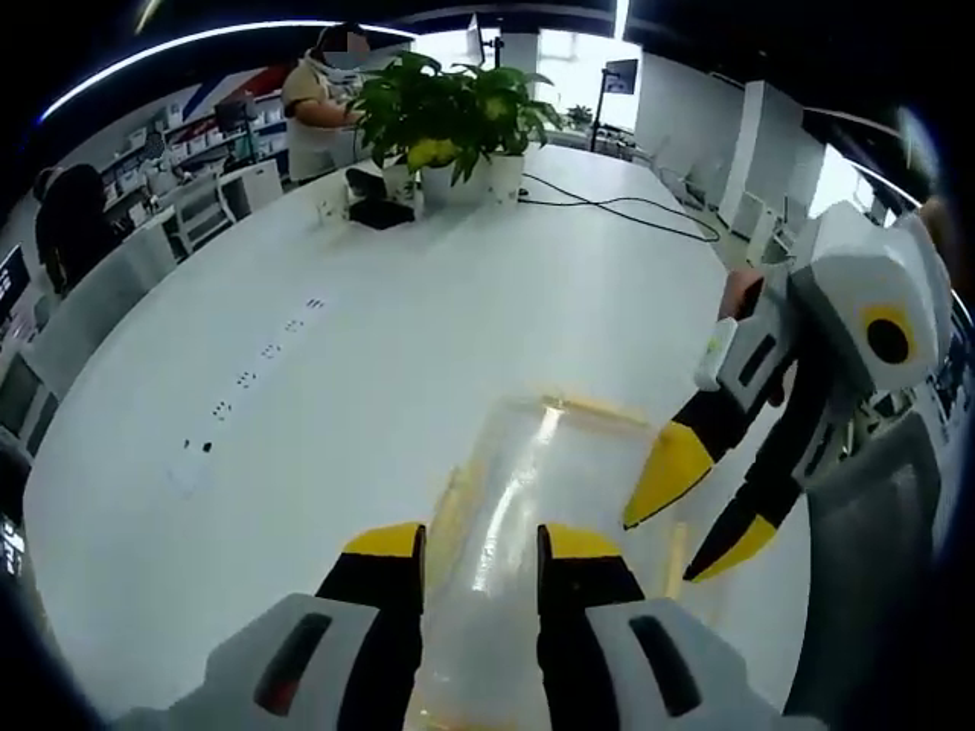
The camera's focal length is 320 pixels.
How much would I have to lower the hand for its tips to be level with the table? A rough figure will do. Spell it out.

eight centimetres

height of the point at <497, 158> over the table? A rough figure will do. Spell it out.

eleven centimetres

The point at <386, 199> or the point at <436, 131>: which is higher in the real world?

the point at <436, 131>

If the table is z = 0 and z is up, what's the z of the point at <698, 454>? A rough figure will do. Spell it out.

eleven centimetres

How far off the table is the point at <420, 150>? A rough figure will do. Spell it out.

thirteen centimetres

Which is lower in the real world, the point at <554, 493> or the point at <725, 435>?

the point at <554, 493>

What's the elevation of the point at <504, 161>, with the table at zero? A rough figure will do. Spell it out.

ten centimetres

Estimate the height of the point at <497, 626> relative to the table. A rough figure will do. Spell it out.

zero centimetres

